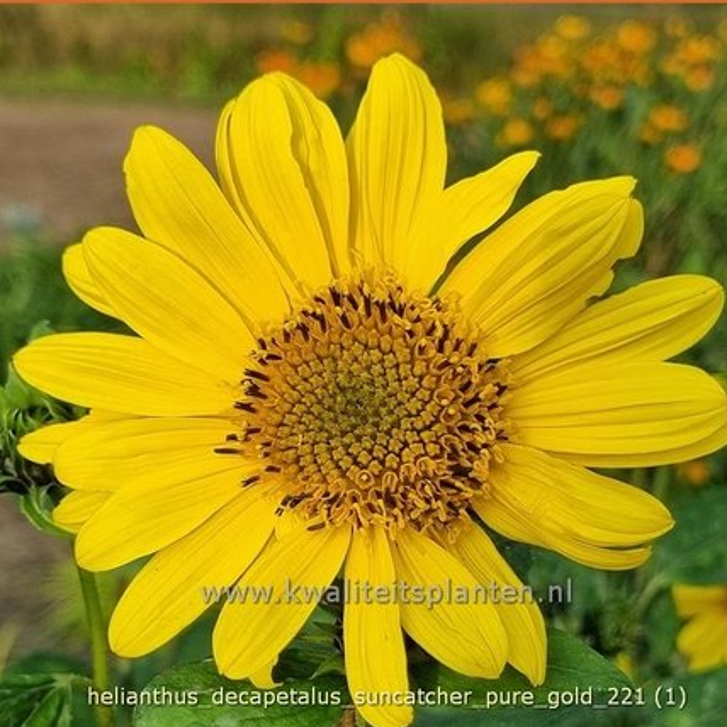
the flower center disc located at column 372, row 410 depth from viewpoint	9.2 inches
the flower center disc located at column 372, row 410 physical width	1.4 inches
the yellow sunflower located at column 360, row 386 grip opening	3.5 inches
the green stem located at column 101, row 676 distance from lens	9.7 inches
